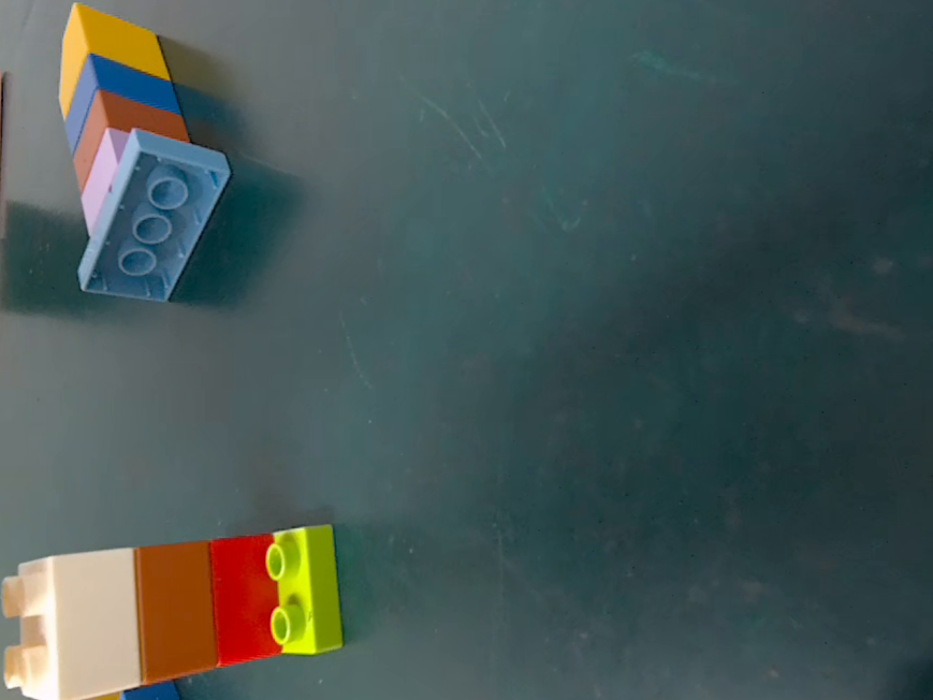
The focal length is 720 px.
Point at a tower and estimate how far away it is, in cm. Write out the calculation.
Pixel: (174, 613)
Edges: (19, 635), (338, 599)
Apparent size = sqrt((338 - 19)^2 + (635 - 599)^2) = 321 px
Physical size: about 7.9 cm
Distance from the camera = focal length * physical size / apparent size = 720 * 7.9 / 321 = 17.7 cm
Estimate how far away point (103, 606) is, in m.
0.175
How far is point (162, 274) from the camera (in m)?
0.271
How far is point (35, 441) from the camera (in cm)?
40.1
